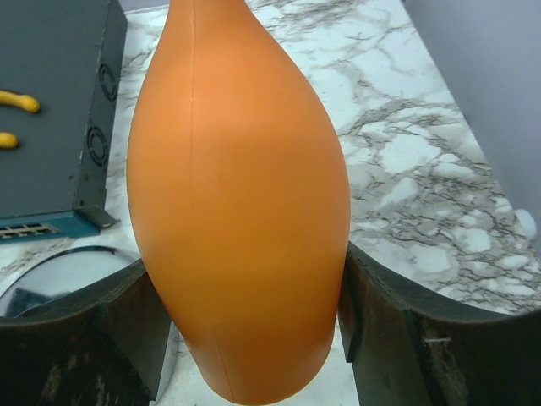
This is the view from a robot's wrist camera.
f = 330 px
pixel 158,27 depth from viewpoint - 40.7 cm.
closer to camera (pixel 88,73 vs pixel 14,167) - Pixel 14,167.
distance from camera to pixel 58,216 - 25.5 cm.
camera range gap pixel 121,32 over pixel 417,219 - 9.9 cm.
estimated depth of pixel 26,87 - 30.8 cm.
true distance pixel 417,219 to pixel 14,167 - 34.2 cm.
